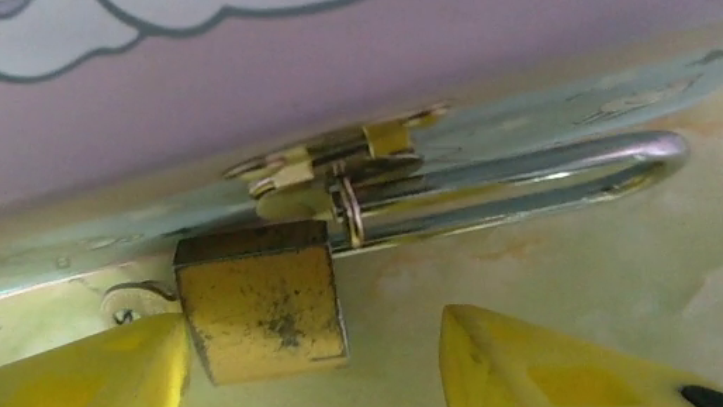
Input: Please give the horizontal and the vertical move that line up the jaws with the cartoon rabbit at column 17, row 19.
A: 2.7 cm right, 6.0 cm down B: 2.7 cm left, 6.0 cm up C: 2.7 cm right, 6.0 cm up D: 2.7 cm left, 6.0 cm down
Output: B
